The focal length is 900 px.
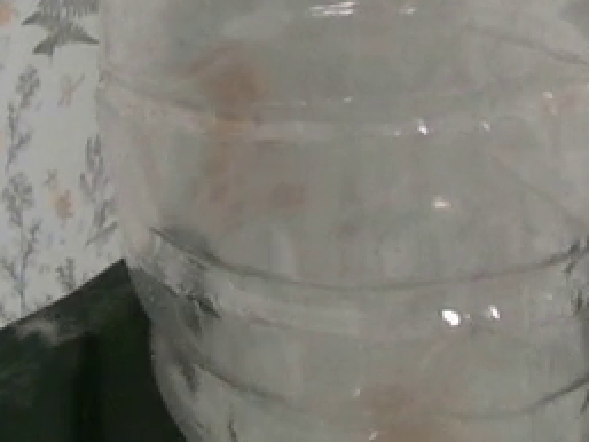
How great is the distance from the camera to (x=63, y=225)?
1.573ft

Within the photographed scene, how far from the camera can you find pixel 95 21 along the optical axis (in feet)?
1.55

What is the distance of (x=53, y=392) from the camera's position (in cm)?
8.6

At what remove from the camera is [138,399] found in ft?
0.35

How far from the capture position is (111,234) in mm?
461

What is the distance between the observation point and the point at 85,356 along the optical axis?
94 mm

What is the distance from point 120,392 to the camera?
0.10 m

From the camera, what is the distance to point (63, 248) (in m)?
0.48
